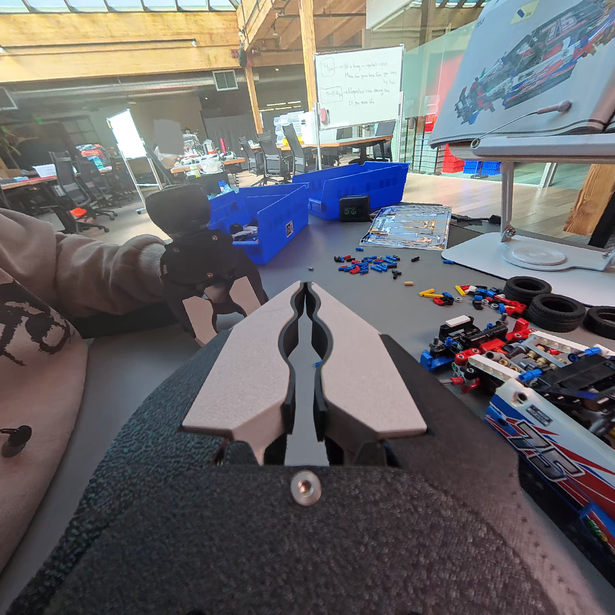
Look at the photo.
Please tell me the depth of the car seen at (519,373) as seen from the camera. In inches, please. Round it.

7

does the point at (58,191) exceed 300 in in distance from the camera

Nope

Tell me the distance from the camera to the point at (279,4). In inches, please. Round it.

195

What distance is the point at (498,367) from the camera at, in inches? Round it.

8

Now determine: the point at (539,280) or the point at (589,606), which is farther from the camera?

point at (539,280)

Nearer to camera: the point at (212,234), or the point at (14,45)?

point at (212,234)

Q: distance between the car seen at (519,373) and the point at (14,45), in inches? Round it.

322

